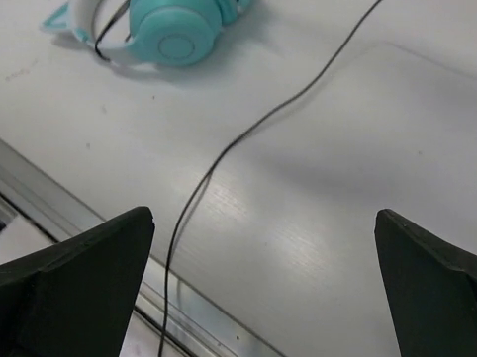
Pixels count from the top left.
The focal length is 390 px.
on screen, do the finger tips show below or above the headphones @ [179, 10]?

below

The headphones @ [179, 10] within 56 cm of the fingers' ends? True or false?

true

